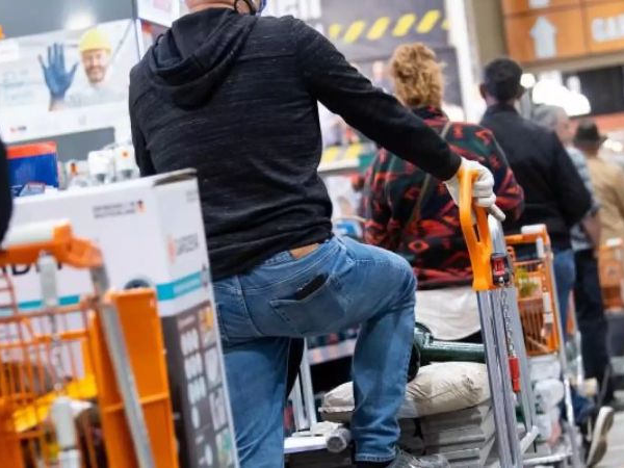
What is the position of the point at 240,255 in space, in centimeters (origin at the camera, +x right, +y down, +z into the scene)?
(-19, 6, 428)

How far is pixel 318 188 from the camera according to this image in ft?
14.5

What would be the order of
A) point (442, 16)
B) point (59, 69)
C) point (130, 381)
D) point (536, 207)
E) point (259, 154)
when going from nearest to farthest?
point (130, 381)
point (259, 154)
point (59, 69)
point (536, 207)
point (442, 16)

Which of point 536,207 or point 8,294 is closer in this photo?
point 8,294

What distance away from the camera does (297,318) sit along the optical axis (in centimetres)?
434

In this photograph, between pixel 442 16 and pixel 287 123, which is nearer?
pixel 287 123

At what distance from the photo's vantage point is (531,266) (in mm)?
7545

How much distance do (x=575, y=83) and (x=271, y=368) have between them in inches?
1140

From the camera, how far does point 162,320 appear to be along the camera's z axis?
3.35 m

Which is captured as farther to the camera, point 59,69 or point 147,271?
point 59,69

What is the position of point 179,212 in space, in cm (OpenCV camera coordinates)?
(-28, -5, 347)

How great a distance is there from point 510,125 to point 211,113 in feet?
14.6

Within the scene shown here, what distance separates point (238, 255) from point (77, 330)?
1.04m

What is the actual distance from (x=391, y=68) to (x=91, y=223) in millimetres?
3810

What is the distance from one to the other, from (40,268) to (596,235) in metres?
7.88

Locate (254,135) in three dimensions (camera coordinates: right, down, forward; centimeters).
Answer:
(-15, -26, 432)

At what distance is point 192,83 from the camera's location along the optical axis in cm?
432

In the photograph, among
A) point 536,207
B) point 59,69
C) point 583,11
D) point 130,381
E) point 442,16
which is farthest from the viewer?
point 583,11

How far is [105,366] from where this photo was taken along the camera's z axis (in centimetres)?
306

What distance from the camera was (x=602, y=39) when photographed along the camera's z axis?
16071 millimetres

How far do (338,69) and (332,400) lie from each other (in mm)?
1547

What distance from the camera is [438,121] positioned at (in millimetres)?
6846

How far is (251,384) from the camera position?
4477 millimetres
